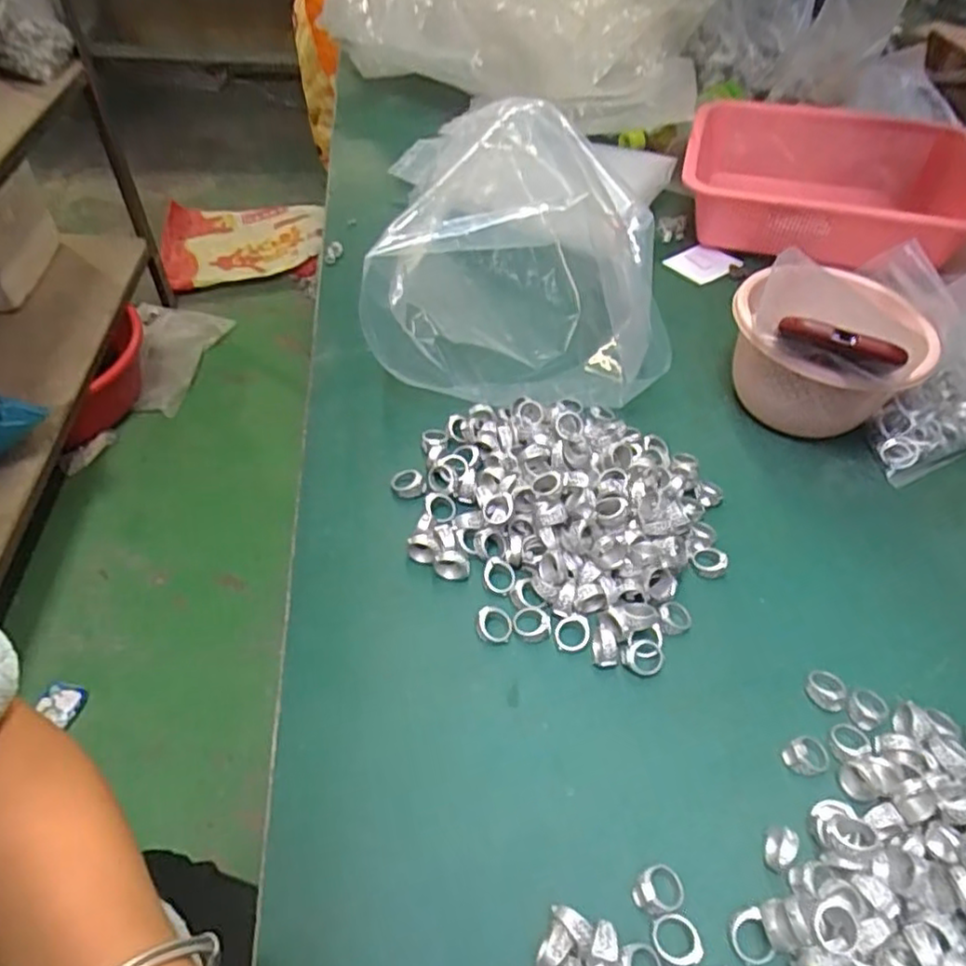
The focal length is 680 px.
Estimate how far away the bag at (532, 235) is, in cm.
62.3
